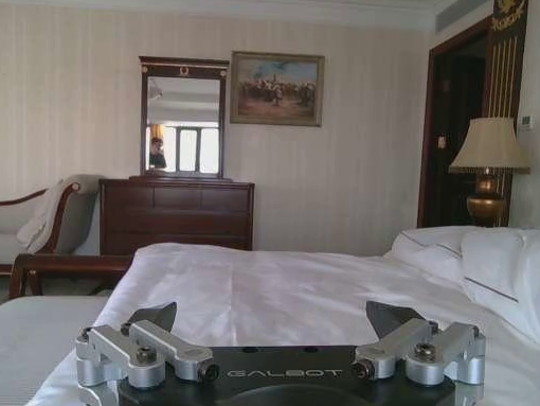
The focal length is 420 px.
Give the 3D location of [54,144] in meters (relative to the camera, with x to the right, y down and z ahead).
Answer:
(-1.773, -0.480, 3.353)

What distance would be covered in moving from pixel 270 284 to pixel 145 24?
9.803 feet

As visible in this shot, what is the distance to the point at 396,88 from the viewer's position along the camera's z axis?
3.740 m

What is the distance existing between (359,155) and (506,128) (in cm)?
139.9

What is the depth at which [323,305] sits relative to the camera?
39.54 inches

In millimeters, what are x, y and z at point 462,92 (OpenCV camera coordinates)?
(1606, -921, 3587)

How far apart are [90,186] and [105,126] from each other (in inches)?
29.42

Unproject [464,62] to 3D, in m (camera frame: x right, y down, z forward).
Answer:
(1.606, -1.166, 3.552)

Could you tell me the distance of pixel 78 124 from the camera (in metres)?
3.372

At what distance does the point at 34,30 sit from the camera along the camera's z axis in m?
3.285

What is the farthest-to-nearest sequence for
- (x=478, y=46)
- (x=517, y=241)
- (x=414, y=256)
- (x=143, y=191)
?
(x=478, y=46) → (x=143, y=191) → (x=414, y=256) → (x=517, y=241)

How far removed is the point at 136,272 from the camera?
1.275 meters

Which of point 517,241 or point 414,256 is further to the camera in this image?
point 414,256

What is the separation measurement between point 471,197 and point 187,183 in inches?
74.51

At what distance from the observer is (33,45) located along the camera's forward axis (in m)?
3.289

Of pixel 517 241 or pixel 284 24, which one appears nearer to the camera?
pixel 517 241

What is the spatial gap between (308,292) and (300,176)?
260.1cm

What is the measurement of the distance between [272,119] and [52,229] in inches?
76.21

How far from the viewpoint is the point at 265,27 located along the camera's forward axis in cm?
354.5

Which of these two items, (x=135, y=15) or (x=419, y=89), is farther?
(x=419, y=89)

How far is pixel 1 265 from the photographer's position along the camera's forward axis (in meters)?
2.659

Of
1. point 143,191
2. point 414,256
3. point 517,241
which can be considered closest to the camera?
point 517,241

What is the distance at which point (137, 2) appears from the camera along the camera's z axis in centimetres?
338.4
